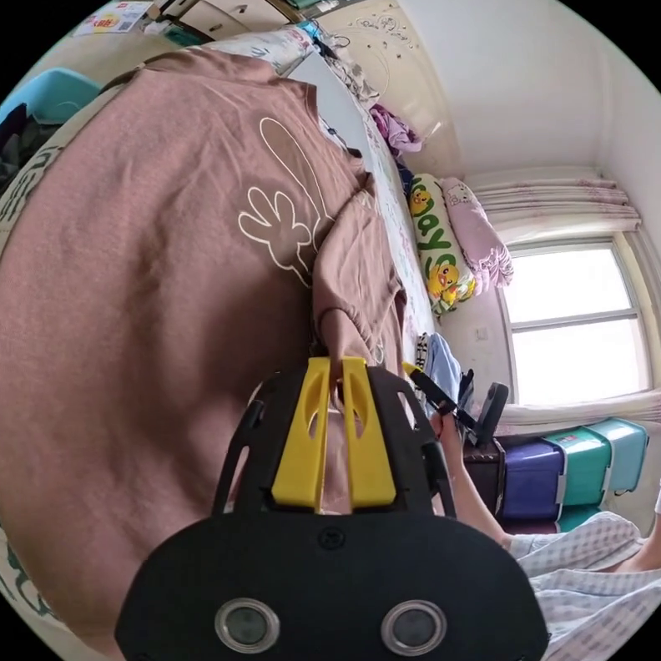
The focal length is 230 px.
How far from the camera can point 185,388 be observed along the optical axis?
0.121 meters

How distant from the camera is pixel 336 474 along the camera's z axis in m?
0.200

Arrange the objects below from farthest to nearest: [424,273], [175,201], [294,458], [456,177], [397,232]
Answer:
[456,177], [424,273], [397,232], [175,201], [294,458]

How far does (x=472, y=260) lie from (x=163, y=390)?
5.004ft

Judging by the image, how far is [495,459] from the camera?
2.889 ft

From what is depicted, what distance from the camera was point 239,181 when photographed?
0.628 ft

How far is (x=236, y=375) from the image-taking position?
0.156 metres

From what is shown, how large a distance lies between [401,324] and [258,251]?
1.458 feet

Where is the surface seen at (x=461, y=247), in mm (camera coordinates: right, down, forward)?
(803, -532, 1284)

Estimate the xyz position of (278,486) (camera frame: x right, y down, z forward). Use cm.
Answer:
(-1.6, 4.6, 5.9)

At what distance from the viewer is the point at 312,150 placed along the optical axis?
1.103 feet

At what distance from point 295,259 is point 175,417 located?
190 millimetres

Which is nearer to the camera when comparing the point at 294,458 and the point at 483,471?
the point at 294,458

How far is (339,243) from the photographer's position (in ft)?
1.062

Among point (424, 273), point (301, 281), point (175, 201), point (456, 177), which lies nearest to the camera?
point (175, 201)

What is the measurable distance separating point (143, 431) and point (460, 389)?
3.593ft

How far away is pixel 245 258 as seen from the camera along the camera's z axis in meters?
0.186

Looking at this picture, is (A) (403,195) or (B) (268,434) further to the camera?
(A) (403,195)

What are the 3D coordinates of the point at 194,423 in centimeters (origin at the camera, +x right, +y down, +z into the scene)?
(-8.2, 5.3, 11.9)

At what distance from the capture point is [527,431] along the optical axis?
3.630 ft

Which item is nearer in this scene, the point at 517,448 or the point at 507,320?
the point at 517,448

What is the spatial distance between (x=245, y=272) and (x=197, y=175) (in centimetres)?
9.6

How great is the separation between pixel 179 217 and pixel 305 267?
0.145 metres
